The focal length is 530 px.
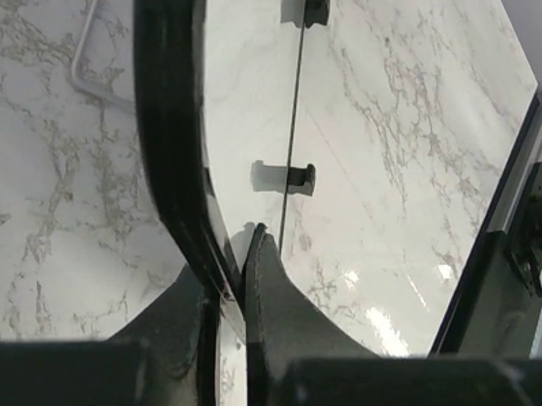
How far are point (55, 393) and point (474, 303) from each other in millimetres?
564

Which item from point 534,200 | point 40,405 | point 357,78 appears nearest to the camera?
point 40,405

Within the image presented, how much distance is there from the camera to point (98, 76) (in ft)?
0.946

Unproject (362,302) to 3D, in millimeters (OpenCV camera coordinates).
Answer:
(70, 77, 421)

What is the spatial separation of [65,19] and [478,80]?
535 millimetres

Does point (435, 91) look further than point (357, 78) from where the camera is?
Yes

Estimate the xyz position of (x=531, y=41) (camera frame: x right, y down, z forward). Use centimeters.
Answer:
(41.2, -25.7, 85.3)

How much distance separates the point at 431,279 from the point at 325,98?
0.197 meters

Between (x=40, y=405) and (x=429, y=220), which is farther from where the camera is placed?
(x=429, y=220)

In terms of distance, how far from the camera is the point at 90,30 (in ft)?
0.949

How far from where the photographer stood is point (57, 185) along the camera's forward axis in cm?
26.2

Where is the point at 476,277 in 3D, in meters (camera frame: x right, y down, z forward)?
(0.211, 0.077, 0.566)

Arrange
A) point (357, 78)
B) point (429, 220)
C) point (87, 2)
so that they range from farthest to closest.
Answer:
1. point (429, 220)
2. point (357, 78)
3. point (87, 2)

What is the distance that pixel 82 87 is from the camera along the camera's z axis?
0.919ft

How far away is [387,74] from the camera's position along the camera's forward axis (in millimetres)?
511

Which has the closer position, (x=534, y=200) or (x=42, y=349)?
(x=42, y=349)

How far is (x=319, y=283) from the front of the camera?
0.389 meters

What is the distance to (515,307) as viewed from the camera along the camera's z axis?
0.605 meters

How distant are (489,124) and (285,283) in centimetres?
62.8

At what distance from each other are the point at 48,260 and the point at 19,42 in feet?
0.364

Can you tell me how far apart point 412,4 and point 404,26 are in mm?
43

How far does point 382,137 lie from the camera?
0.483 m

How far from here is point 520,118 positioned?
745 millimetres
